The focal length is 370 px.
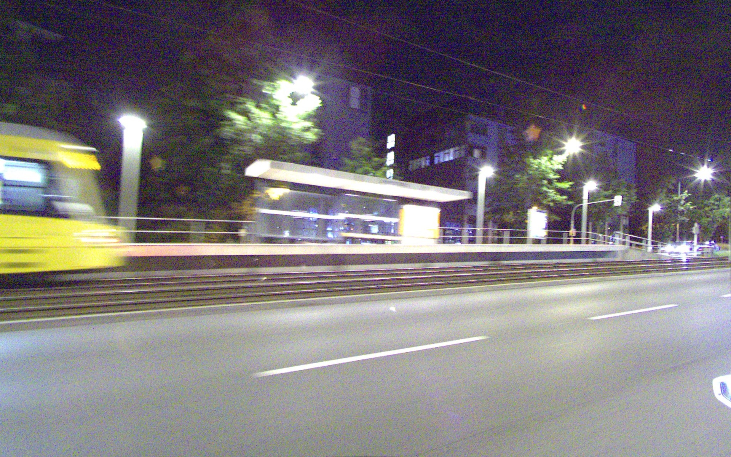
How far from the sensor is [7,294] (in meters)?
8.05

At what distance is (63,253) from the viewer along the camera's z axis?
8825 mm

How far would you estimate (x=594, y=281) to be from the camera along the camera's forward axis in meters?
11.3

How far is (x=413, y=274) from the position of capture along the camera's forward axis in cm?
1194

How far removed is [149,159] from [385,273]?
23.4 meters

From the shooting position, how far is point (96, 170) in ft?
35.1

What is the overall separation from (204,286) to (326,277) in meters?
3.73

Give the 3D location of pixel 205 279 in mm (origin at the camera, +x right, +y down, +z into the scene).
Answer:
(-4693, 1341, 10768)

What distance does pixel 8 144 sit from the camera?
8.34m

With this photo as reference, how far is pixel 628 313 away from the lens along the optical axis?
6961mm

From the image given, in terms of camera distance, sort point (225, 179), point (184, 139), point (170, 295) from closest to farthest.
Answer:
1. point (170, 295)
2. point (184, 139)
3. point (225, 179)

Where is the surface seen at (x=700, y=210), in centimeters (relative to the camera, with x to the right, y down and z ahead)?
(5823, -351, 6567)

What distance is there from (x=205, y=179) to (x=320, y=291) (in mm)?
19083

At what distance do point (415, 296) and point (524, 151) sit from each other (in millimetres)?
36277

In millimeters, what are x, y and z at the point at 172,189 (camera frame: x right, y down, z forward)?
(-15153, -3151, 29021)

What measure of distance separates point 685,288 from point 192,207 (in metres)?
30.7

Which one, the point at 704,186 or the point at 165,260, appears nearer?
the point at 165,260

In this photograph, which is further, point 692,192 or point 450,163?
point 692,192

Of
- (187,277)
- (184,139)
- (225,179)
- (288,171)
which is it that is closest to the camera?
(187,277)

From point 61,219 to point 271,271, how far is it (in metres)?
6.07

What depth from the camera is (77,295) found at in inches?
302

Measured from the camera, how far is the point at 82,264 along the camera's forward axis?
9.05m

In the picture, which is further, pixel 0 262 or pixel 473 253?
pixel 473 253
